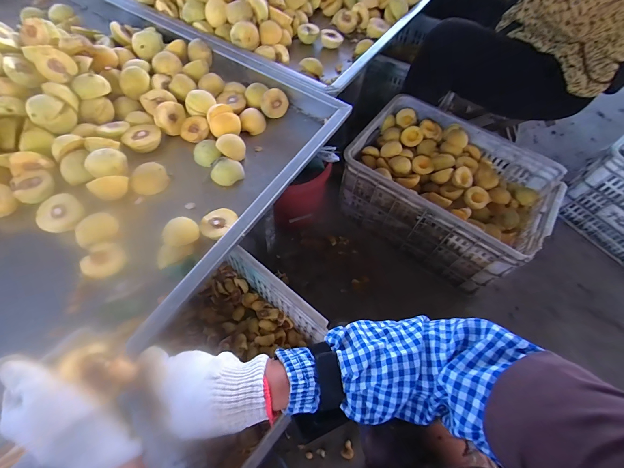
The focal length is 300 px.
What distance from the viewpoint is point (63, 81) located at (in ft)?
1.855

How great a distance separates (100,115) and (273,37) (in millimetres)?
436

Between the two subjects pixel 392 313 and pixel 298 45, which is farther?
pixel 392 313

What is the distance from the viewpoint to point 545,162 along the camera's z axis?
898 mm

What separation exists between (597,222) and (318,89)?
1.152 m

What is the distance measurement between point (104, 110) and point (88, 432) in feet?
1.947

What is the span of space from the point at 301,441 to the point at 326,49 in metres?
1.014

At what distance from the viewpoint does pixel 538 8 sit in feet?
2.413

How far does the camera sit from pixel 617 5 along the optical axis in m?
0.636

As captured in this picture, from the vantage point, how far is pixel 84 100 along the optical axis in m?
0.585

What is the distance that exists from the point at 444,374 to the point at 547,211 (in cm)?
77.1

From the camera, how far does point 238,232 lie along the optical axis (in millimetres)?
473

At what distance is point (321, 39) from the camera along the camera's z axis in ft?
2.685

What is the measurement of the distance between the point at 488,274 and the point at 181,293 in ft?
2.539

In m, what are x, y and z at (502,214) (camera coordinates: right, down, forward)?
(0.563, -0.058, 0.899)

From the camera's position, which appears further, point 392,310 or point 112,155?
point 392,310

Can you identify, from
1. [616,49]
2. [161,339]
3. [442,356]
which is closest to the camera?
[442,356]

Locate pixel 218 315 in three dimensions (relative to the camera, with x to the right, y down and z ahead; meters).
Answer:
(-0.136, 0.118, 0.441)

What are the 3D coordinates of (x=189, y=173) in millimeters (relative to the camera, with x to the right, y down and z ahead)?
(-235, -116, 584)

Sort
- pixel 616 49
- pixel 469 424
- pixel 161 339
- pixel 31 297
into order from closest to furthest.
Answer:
pixel 469 424, pixel 161 339, pixel 31 297, pixel 616 49

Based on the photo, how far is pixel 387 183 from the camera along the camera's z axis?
2.618 ft

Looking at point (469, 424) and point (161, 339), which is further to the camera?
point (161, 339)

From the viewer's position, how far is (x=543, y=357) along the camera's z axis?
0.798 feet
